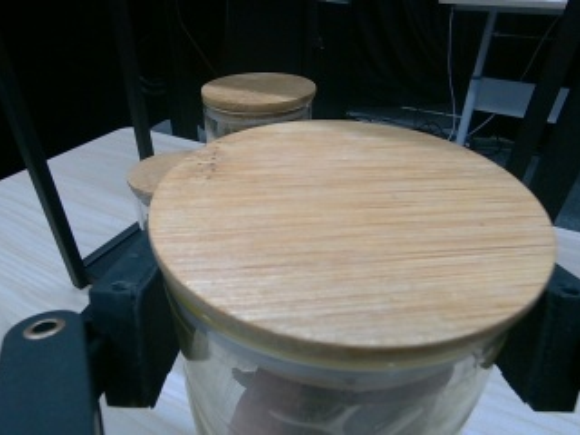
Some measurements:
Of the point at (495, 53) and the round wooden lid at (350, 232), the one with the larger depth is the point at (495, 53).
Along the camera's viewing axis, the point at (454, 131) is seventy-eight inches out.
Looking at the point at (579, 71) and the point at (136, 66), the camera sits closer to the point at (579, 71).
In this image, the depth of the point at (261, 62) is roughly sixty-five inches.
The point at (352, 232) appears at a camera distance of three inches.
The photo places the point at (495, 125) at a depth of seventy-eight inches.
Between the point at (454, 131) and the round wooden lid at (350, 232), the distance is eighty-four inches.
